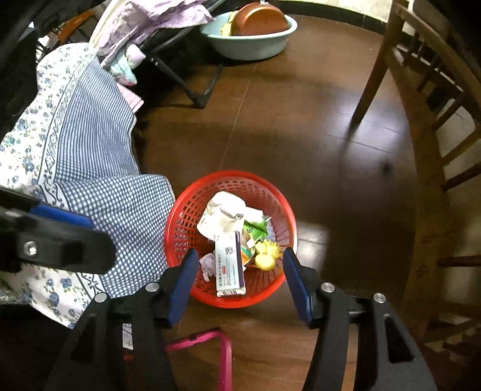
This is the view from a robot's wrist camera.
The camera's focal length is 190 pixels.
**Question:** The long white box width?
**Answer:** 1.6 in

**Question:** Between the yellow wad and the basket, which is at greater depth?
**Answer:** The yellow wad

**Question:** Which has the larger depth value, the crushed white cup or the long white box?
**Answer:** The crushed white cup

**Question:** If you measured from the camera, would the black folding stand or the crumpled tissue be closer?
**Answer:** The crumpled tissue

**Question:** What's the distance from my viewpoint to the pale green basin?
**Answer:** 18.5 in

